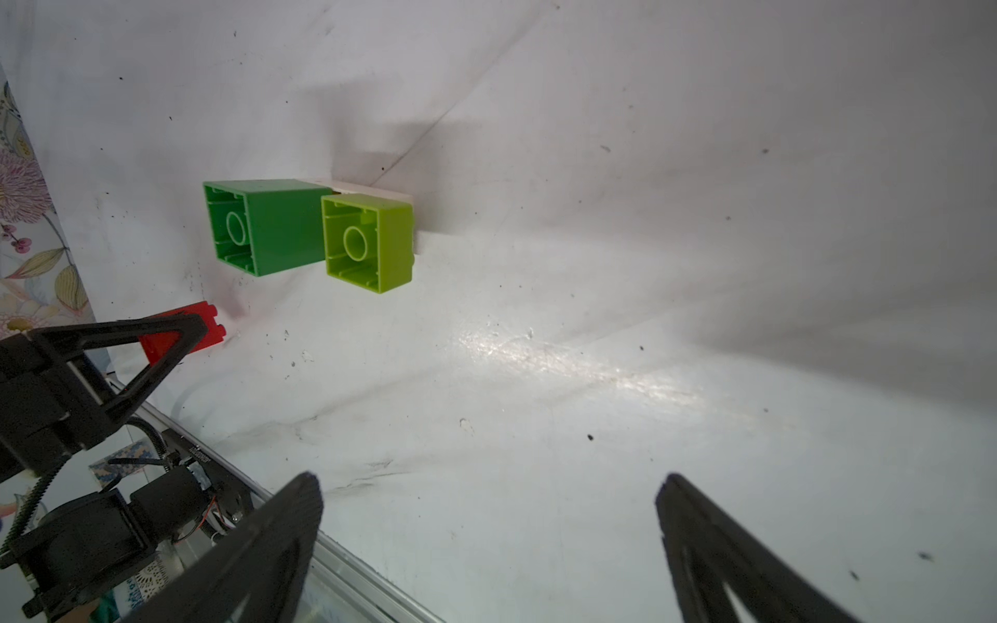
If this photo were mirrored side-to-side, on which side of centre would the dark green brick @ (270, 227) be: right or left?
right
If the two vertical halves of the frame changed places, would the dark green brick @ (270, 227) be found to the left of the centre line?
no
